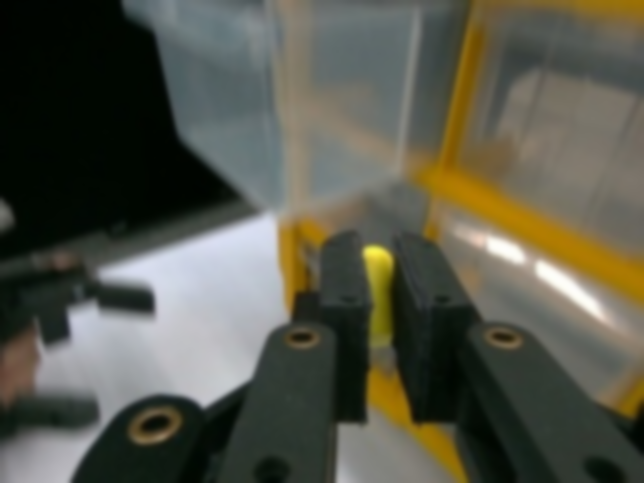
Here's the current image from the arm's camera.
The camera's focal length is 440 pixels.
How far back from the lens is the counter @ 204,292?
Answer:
0.448 m from the camera.
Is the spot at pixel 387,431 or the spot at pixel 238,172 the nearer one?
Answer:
The spot at pixel 238,172, by the look of it.
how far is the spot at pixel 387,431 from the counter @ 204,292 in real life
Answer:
Around 0.226 m, point to point.
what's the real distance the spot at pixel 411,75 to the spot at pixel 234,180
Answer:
I'd say 0.093 m.
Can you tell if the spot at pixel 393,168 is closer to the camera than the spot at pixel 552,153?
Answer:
No.
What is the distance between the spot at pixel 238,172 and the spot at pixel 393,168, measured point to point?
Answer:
approx 0.073 m
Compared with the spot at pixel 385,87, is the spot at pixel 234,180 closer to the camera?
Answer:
No.
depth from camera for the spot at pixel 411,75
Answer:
Somewhere near 0.182 m.
